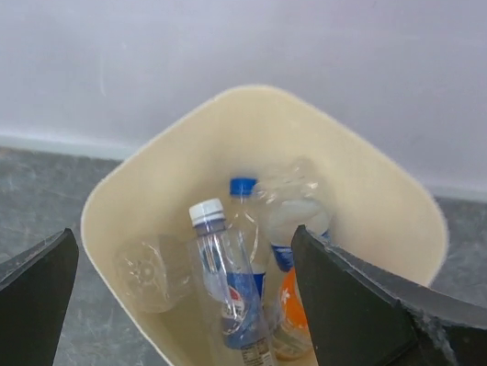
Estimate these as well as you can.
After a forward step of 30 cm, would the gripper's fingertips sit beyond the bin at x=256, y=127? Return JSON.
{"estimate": true}
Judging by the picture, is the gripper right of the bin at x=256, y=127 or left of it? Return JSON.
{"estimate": "left"}
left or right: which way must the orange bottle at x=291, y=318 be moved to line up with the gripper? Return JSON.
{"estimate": "left"}
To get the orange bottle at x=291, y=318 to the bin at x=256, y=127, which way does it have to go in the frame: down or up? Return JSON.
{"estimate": "up"}
